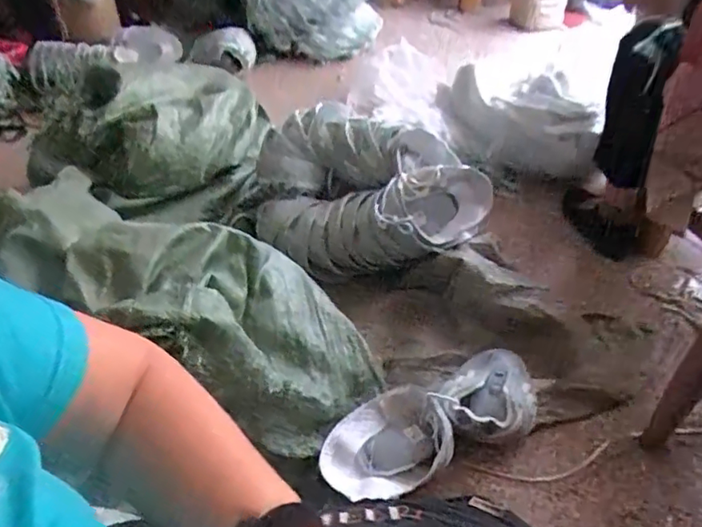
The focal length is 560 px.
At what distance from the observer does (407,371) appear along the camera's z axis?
1.01m

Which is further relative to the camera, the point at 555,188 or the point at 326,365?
the point at 555,188

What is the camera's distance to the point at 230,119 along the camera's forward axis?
52.19 inches

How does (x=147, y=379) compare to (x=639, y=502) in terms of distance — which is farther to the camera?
(x=639, y=502)

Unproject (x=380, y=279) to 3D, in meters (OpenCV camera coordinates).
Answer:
(0.060, 0.033, 1.119)

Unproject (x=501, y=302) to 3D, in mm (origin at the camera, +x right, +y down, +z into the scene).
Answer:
(282, 73, 1043)

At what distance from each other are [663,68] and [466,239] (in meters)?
0.48

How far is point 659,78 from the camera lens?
106.6cm

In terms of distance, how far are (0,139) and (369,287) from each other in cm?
124.2

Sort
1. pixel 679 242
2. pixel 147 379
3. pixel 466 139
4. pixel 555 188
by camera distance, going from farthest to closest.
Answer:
1. pixel 466 139
2. pixel 555 188
3. pixel 679 242
4. pixel 147 379

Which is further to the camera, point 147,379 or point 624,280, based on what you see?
point 624,280

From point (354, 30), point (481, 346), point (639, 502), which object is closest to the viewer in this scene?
point (639, 502)

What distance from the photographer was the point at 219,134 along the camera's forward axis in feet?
4.16

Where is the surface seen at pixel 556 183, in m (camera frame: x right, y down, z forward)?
(0.479, -0.187, 1.296)

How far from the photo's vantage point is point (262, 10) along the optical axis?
1932mm

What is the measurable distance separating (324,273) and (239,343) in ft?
1.28

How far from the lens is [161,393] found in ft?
1.14

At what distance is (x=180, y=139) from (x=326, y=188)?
0.33m

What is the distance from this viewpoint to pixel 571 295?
1.22 meters

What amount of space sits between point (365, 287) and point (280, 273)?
0.23 metres

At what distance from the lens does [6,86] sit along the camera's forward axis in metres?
1.78

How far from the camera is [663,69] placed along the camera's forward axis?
103.6 centimetres

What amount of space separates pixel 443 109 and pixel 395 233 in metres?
0.63
